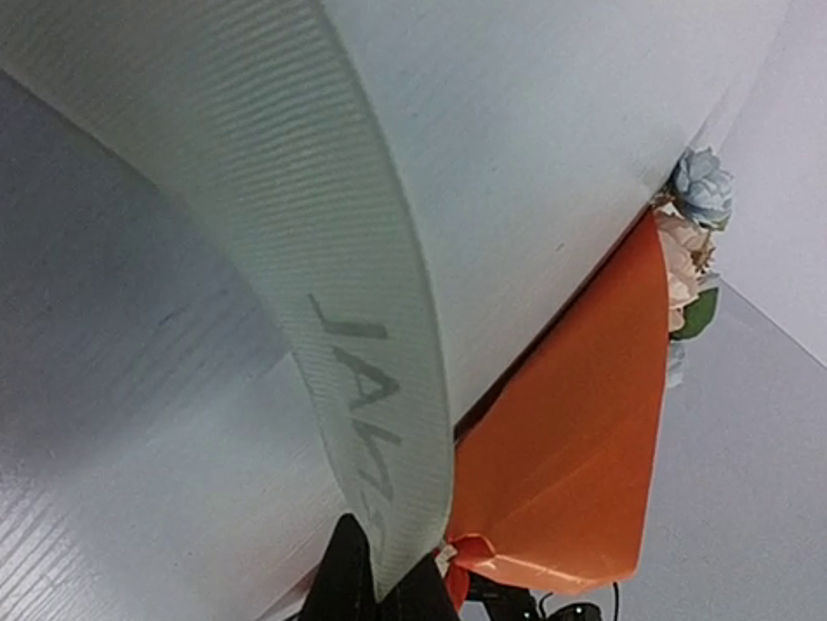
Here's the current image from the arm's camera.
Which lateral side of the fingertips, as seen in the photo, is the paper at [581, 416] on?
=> right
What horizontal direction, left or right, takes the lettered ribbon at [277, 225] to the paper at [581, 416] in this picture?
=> right
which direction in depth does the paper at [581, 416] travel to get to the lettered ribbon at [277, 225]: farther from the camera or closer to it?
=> closer
